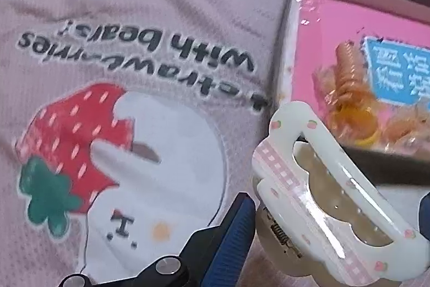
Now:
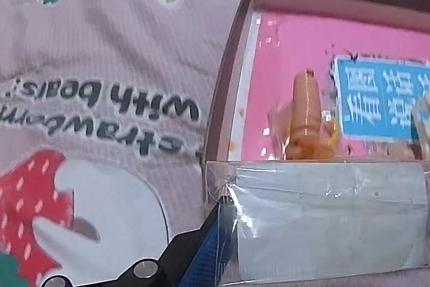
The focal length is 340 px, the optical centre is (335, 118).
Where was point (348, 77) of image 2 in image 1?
[376, 54]
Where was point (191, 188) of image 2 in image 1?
[247, 126]
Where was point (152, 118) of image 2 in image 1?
[211, 65]
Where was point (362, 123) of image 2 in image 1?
[388, 90]
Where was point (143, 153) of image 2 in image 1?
[204, 93]
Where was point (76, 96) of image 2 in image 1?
[135, 40]
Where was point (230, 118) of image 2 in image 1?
[281, 73]
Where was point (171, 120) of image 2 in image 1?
[229, 69]
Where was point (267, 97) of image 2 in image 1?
[311, 61]
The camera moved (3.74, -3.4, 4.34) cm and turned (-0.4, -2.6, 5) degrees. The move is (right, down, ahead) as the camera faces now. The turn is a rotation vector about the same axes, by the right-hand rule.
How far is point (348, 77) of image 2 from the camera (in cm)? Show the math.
Same point in image 1: (376, 54)
Lens distortion: small
Without the rotation = (376, 54) rotated by (0.4, 2.6, -5) degrees = (386, 47)
Shift in x = 386 - 348 = 38 px
Pixels from centre = 386 - 335 = 51 px
Depth = (focal length * move right - pixels from centre * move ahead) / shift = (340 * 3.74 - 51 * 4.34) / 38 = (1271.6 - 221.34) / 38 = 1050.26 / 38 = 27.6 cm
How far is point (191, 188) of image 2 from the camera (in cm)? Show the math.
Same point in image 1: (247, 126)
Lens distortion: too large to triangulate
Depth by eye: about 19.0 cm
